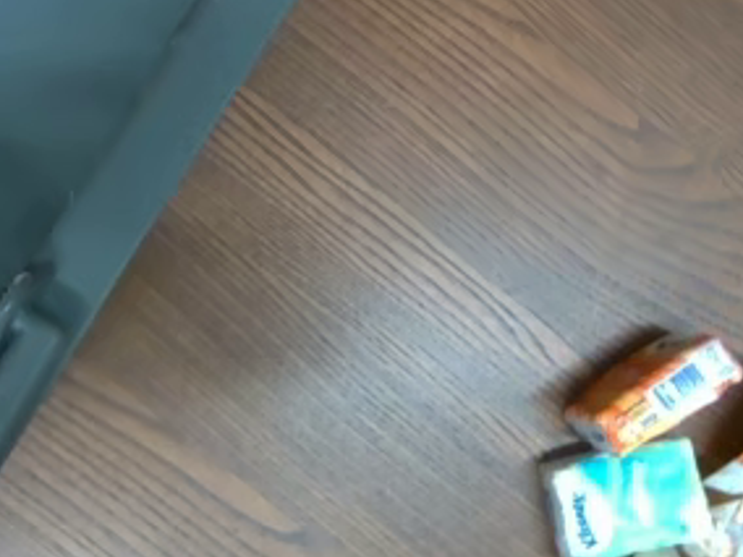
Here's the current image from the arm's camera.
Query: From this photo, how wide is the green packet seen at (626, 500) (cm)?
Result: 4.8 cm
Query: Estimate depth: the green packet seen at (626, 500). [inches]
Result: 16.7 in
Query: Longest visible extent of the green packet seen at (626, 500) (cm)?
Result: 7.5 cm
